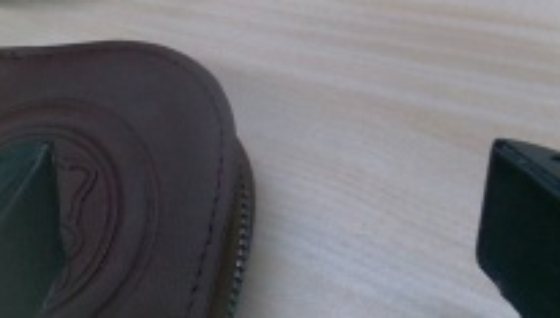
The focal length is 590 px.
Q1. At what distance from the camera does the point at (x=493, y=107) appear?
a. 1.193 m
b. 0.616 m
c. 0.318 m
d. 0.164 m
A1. d.

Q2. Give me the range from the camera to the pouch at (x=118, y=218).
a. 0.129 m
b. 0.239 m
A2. a.

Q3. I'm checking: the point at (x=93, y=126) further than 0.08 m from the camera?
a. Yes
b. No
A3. a.

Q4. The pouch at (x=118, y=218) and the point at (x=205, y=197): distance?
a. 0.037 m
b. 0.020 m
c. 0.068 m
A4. b.

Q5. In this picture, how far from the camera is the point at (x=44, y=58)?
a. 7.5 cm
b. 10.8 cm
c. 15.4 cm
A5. c.

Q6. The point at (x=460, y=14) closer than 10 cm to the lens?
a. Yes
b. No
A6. b.

